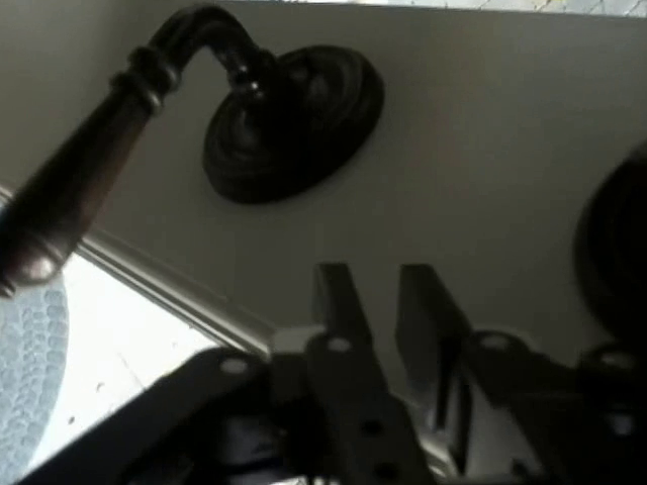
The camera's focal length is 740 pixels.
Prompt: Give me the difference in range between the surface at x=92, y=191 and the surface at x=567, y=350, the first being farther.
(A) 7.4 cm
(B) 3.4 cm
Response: B

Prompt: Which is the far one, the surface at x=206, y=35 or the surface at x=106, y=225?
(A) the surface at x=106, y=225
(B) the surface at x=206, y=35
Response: A

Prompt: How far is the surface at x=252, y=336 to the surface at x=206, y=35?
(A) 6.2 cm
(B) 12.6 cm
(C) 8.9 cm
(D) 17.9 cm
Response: C

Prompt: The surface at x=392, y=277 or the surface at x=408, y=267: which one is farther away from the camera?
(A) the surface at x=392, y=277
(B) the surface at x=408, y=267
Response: A

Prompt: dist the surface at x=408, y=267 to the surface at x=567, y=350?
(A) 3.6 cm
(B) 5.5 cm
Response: A

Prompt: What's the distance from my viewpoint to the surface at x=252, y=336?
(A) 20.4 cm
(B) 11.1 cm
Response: A

